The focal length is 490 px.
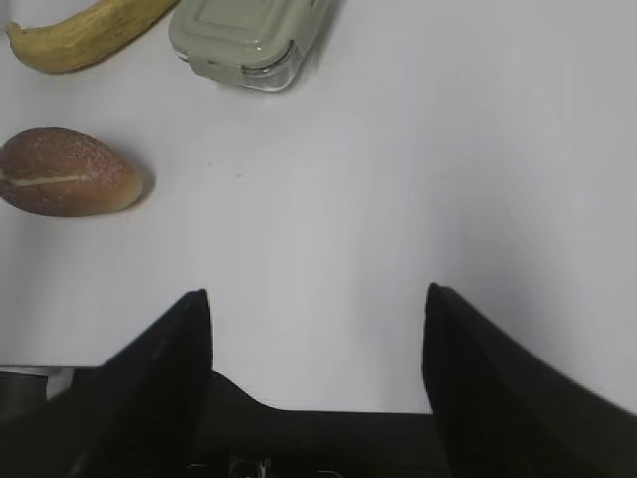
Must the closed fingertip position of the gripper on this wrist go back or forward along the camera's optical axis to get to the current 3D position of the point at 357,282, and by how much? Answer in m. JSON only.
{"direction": "forward", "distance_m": 0.209}

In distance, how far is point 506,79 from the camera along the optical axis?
14.30 inches

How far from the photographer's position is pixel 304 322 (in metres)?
0.328

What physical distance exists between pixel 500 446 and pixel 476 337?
2.0cm

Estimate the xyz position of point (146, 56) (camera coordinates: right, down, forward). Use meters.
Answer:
(-0.156, -0.148, 0.442)

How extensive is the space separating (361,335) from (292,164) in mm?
138

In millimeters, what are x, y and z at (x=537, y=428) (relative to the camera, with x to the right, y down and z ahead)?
(29, 28, 66)

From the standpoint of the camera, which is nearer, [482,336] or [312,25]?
[482,336]

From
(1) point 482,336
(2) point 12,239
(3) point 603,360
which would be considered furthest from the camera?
(2) point 12,239

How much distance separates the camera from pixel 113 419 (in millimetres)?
69

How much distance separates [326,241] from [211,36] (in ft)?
0.559

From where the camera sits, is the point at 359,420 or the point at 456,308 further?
the point at 359,420

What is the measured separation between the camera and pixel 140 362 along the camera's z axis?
85mm

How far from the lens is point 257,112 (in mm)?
397

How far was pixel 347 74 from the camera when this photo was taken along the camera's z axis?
1.291 feet

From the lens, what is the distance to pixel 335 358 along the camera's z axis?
31.6 cm

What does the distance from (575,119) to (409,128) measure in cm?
11.3

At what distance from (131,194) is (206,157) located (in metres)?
0.063

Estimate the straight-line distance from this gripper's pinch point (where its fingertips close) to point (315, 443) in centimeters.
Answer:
21.3

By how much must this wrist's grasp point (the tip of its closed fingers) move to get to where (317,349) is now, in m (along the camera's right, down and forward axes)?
(-0.001, 0.058, 0.199)

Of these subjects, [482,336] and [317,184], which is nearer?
[482,336]

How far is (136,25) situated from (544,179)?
1.186ft

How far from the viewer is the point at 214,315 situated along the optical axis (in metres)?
0.342

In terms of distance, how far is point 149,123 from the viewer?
0.414m

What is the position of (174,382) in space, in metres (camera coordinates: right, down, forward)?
(-0.028, 0.031, 0.093)

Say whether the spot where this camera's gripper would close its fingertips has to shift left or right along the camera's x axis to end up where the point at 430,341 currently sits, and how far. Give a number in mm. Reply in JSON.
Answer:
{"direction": "right", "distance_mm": 27}

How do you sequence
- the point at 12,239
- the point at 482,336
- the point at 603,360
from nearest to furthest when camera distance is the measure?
the point at 482,336 < the point at 603,360 < the point at 12,239
